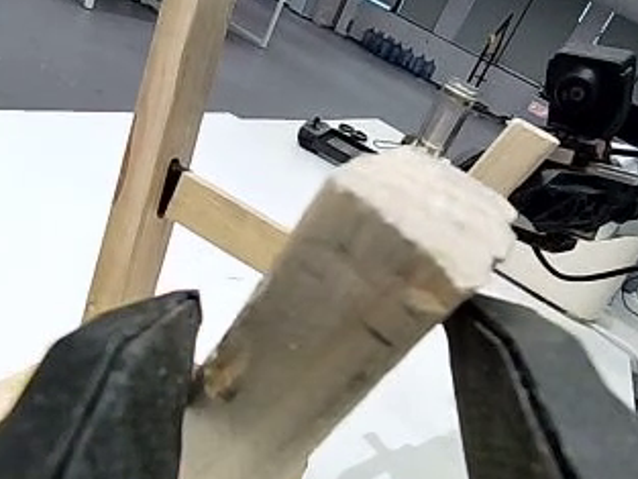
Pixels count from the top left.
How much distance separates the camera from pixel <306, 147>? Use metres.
0.999 m

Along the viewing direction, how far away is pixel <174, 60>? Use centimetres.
20.7 cm

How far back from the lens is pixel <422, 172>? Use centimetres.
9.5 cm

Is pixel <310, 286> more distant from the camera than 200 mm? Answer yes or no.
no

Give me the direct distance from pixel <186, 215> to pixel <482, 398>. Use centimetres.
17.3 cm

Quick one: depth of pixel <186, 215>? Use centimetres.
23.9 cm

